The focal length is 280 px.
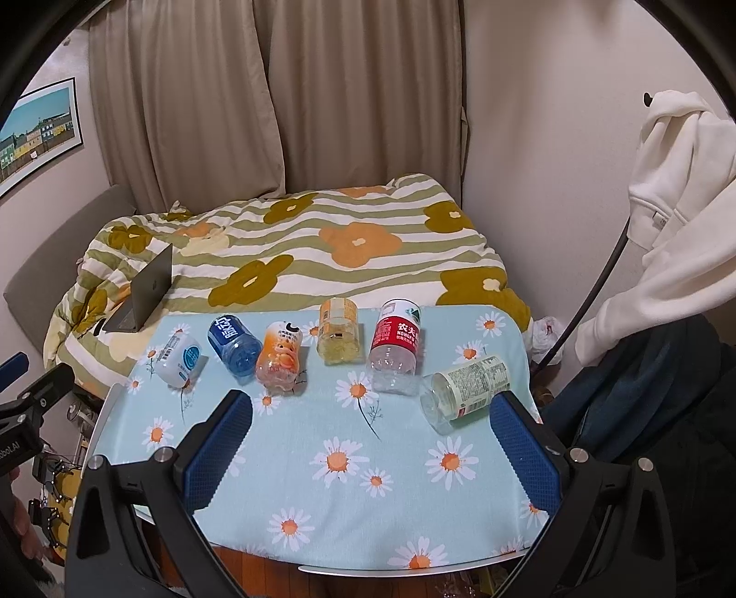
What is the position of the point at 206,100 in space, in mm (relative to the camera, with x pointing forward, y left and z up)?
(985, 857, 1122)

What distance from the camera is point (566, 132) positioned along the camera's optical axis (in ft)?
1.758

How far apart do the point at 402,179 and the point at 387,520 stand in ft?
4.748

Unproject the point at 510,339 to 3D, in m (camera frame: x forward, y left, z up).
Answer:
(0.404, -0.223, -0.041)

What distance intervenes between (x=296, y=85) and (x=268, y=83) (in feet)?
0.467

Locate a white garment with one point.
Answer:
[681,221]

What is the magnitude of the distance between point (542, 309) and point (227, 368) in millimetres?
927

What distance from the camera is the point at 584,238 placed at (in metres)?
0.583

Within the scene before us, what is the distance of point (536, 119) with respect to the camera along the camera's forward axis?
2.128ft

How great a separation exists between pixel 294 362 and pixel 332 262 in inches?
23.05

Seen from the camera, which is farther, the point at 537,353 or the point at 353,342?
the point at 537,353

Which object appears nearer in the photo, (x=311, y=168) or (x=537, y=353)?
(x=537, y=353)

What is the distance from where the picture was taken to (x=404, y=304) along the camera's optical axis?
0.409 meters

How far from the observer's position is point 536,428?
0.079 metres

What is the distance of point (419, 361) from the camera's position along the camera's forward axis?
408 millimetres

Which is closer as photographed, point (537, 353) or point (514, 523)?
point (514, 523)

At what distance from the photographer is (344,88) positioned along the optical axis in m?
1.104

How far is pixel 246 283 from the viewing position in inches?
34.12
